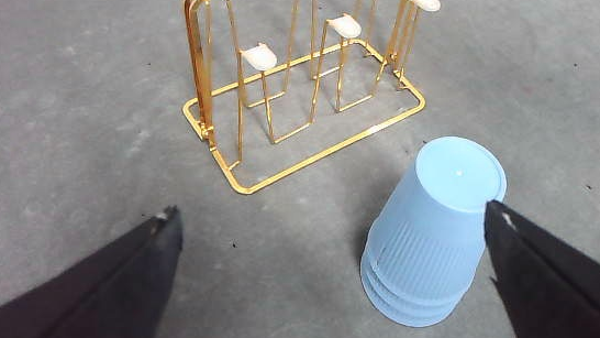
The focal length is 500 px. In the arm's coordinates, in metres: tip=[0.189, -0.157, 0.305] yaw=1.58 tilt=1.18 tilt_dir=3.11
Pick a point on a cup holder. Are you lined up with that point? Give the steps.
Cup holder: at (258, 57)
Spot straight below the gripper: below the picture
Offset right in the picture ≈ -0.044 m
Offset up in the picture ≈ 0.210 m
Picture right, in the arm's axes = (cos(yaw), sin(yaw)) = (cos(1.58), sin(1.58)) = (-0.009, 1.000)
Picture up, in the arm's axes = (-sin(yaw), cos(yaw)) = (-1.000, -0.009)
Move = offset right · picture right + offset up · picture up = -0.044 · (-0.009, 1.000) + 0.210 · (-1.000, -0.009) = (-0.210, -0.046) m
Target = tip + move = (0.189, -0.157) + (-0.210, -0.046) = (-0.021, -0.203) m
Distance to move = √((-0.210)² + (-0.046)²) = 0.215 m
Lined up (within 0.02 m)? 0.215 ≥ 0.02, so no
